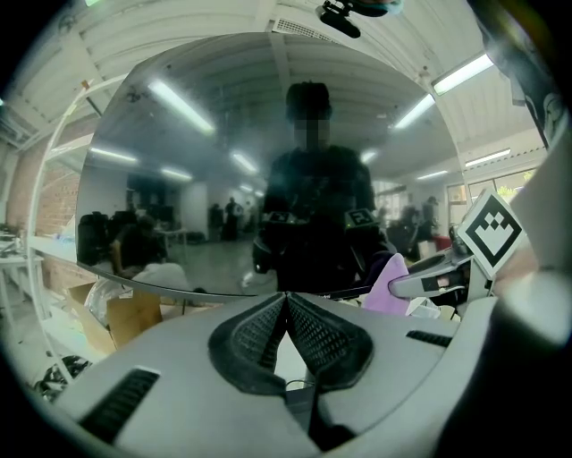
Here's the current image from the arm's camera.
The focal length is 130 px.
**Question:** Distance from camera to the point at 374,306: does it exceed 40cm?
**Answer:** No

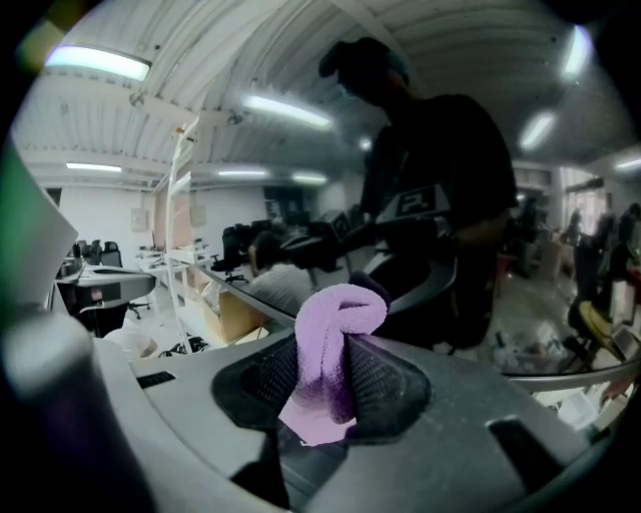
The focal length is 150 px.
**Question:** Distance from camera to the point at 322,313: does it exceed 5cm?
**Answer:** Yes

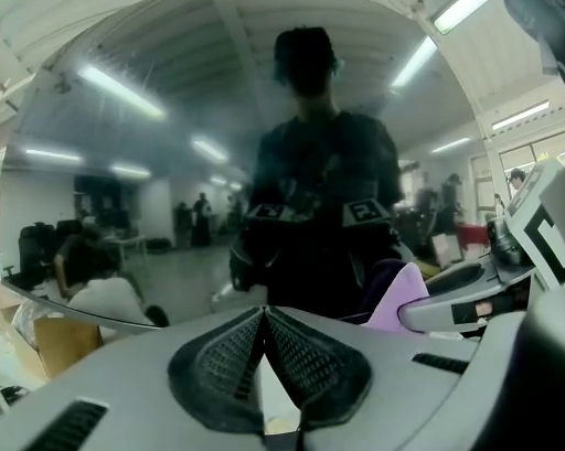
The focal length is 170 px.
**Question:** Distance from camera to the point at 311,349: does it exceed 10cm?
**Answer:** No

